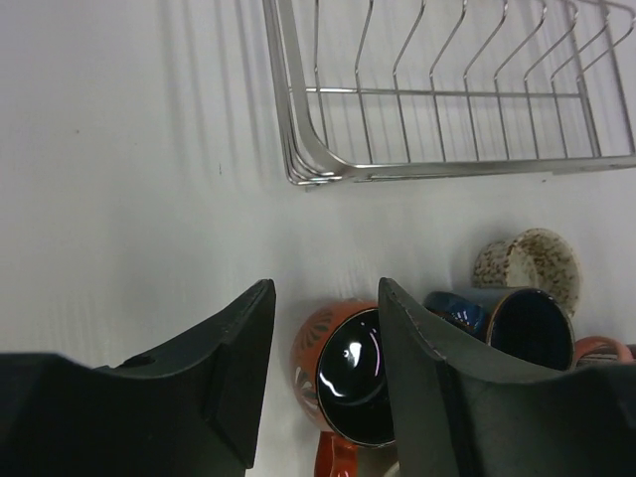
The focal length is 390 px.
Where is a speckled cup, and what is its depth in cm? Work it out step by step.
Pixel: (538, 258)
Edge pixels: (483, 248), (581, 281)
Size in the image = sqrt((581 - 483)**2 + (281 - 248)**2) = 103 px
Physical size ~ 7.5 cm
Distance from the camera = focal length * physical size / size in the image = 390 * 7.5 / 103 = 28.4 cm
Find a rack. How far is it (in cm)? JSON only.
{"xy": [407, 88], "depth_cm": 30.3}
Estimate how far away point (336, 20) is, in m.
0.29
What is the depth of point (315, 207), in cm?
26.9
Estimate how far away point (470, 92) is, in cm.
31.9
